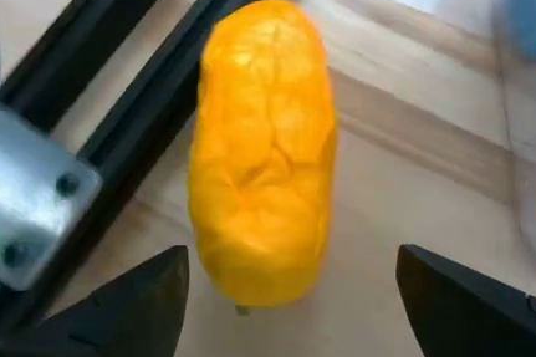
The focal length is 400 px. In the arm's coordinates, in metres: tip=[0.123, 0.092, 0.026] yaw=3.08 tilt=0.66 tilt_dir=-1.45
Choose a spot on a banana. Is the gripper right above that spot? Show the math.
Banana: pixel (265, 154)
Where the gripper would land: (295, 259)
Offset right in the picture ~ -0.007 m
Offset up in the picture ~ 0.030 m
Picture right, in the arm's axes = (cos(yaw), sin(yaw)) = (cos(3.08), sin(3.08)) = (-0.998, 0.062)
Picture up, in the arm's axes = (-sin(yaw), cos(yaw)) = (-0.062, -0.998)
Move = offset right * picture right + offset up * picture up = -0.007 * (-0.998, 0.062) + 0.030 * (-0.062, -0.998) = (0.005, -0.030) m
Target = tip + move = (0.123, 0.092) + (0.005, -0.030) = (0.128, 0.062) m
Distance to move = sqrt(0.005**2 + (-0.030)**2) = 0.030 m
Lined up (within 0.02 m)? 0.030 >= 0.02, so no
